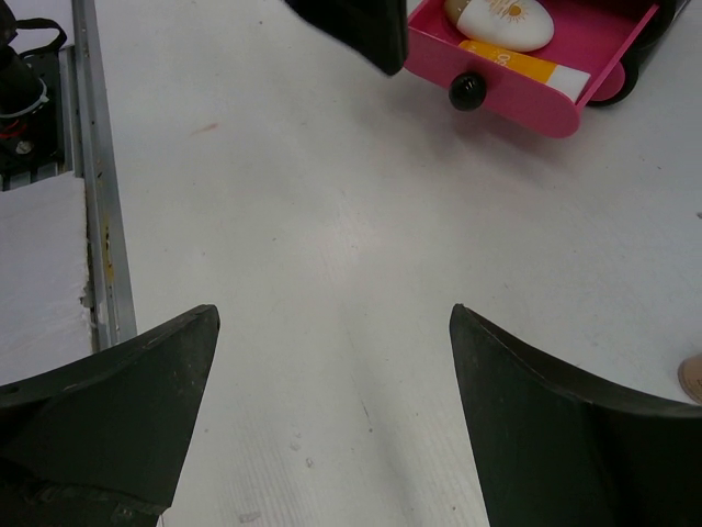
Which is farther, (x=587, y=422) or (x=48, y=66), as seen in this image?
(x=48, y=66)

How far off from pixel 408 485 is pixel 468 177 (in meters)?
0.269

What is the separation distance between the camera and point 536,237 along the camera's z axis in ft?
1.199

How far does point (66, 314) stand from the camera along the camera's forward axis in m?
0.370

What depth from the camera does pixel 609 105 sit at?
42.8 centimetres

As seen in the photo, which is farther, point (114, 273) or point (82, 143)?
point (82, 143)

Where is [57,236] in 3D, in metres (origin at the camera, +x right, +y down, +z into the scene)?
(-0.285, -0.032, 0.412)

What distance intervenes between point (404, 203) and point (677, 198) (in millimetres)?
238

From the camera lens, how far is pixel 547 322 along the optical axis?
33.0cm

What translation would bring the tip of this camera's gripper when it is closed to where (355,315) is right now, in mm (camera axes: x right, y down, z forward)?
(10, 20, 198)

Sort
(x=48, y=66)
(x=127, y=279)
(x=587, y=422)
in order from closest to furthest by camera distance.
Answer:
(x=587, y=422)
(x=127, y=279)
(x=48, y=66)

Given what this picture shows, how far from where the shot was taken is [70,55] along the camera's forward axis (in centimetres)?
55.7

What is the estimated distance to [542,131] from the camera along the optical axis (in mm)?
349

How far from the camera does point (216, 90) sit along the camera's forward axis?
0.495 m

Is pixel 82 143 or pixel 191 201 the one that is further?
pixel 82 143

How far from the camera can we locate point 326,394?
319 mm

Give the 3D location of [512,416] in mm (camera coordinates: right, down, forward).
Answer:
(35, 32, 94)

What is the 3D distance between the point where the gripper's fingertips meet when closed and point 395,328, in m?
0.196

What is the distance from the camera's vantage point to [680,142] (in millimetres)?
398

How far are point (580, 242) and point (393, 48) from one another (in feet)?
0.735

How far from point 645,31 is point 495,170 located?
0.160 metres

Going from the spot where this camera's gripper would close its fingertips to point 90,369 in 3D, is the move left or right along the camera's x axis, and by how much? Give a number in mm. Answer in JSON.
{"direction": "left", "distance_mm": 48}

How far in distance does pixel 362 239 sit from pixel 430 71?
16.2cm

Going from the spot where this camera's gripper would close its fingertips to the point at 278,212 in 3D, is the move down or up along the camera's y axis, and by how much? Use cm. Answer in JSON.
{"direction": "up", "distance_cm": 7.1}

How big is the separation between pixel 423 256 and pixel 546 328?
0.112 metres

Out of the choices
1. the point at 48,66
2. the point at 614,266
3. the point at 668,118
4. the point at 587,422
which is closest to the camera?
the point at 587,422

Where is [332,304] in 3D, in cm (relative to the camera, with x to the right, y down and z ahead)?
(-1.5, 2.8, 35.3)
